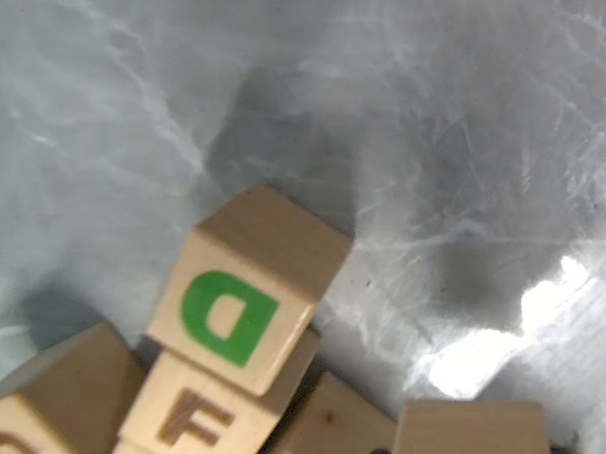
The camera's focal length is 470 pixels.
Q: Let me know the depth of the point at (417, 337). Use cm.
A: approx. 13.1 centimeters
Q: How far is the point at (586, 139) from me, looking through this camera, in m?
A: approx. 0.097 meters
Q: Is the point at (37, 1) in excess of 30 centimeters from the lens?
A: no
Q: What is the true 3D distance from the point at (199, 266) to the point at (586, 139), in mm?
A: approx. 91 millimeters
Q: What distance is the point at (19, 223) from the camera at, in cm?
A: approx. 16.4 centimeters
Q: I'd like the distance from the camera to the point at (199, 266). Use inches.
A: approx. 4.3 inches
